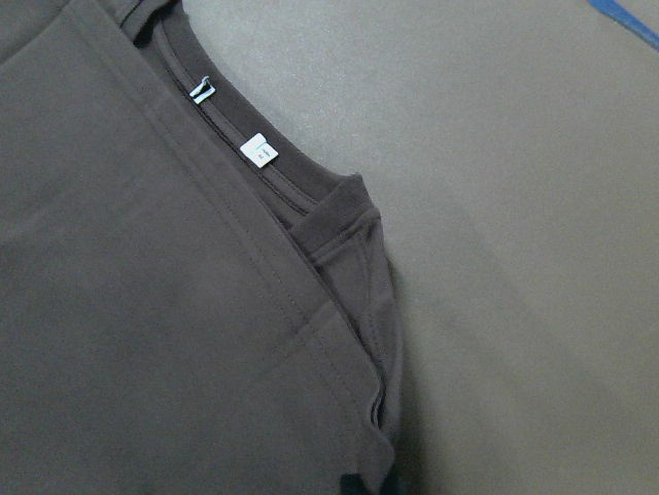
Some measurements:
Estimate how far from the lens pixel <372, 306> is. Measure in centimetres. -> 21.4 cm
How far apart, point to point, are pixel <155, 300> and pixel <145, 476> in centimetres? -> 8.0 cm
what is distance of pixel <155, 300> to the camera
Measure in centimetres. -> 23.7 cm
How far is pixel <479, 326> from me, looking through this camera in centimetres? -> 20.9 cm
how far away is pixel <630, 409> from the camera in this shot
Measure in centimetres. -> 19.1 cm
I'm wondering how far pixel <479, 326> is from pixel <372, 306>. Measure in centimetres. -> 4.8 cm
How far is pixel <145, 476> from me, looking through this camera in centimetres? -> 21.3 cm
